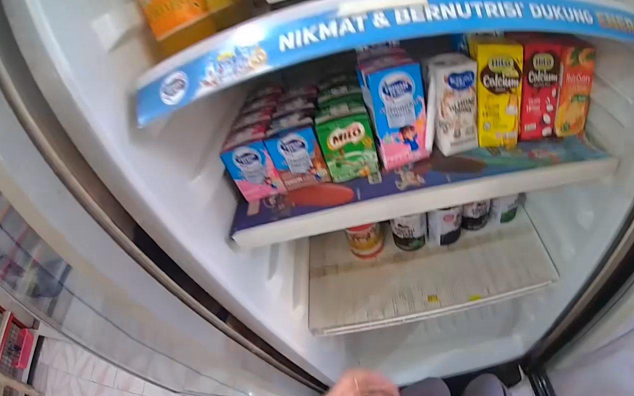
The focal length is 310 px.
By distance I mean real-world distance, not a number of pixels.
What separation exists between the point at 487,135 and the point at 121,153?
0.354 m

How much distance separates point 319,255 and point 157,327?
1.153ft

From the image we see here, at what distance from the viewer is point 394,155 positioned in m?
0.314

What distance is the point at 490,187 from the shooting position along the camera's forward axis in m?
0.264

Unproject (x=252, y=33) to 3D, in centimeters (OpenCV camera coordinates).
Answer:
(-4.3, -10.5, 17.3)

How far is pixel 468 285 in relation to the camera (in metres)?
0.465

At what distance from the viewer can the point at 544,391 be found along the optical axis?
495mm

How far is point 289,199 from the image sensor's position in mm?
340

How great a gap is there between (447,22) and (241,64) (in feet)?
0.416

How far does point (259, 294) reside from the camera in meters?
0.369

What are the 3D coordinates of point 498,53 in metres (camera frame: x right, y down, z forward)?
(0.169, -0.148, 0.238)

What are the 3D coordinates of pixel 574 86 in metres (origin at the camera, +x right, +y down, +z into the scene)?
(0.286, -0.142, 0.243)

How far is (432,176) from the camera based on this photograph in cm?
30.2

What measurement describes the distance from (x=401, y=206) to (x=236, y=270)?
194 millimetres

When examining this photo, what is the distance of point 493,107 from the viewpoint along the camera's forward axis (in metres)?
0.278

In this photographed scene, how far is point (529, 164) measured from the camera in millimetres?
271
